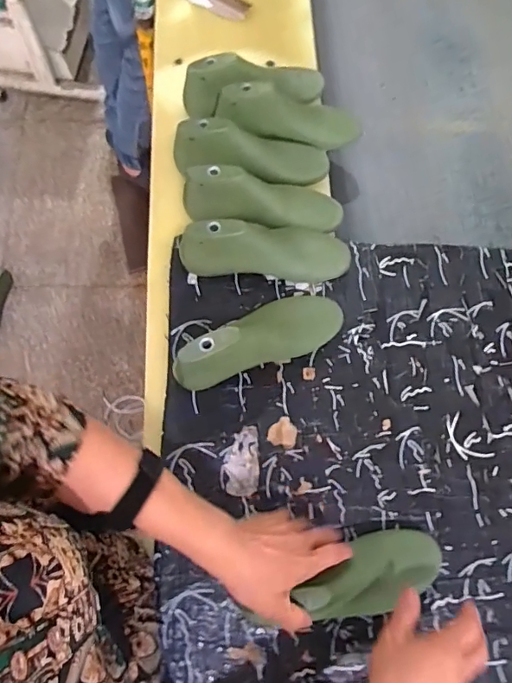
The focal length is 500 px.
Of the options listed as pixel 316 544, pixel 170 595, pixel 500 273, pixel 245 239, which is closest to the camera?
pixel 316 544

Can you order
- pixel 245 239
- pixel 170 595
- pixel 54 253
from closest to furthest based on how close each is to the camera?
pixel 170 595 < pixel 245 239 < pixel 54 253

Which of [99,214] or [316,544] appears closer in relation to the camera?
[316,544]

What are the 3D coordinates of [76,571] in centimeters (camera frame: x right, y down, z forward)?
(-11.2, 14.4, 30.9)

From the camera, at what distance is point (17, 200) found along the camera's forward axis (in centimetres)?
153.1

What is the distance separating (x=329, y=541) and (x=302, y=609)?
6.6cm

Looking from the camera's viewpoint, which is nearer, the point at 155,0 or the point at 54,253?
the point at 155,0

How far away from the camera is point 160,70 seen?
2.561 ft

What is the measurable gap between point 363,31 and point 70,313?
102.8 cm

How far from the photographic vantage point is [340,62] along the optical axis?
91.3 centimetres

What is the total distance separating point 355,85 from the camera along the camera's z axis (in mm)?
893

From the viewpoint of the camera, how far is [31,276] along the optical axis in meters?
1.433

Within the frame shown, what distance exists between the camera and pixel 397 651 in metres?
0.436

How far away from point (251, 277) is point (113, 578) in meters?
0.395

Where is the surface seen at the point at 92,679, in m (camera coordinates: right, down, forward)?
(-0.097, 0.201, 0.294)

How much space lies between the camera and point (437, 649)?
0.437 meters

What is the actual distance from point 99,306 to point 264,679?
44.71 inches

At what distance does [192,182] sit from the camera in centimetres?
66.0

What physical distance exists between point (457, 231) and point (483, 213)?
0.059m

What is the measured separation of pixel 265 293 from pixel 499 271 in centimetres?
34.5

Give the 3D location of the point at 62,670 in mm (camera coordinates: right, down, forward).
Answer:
(-105, 179, 270)

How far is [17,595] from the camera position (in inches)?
10.22

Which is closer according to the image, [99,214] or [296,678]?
[296,678]
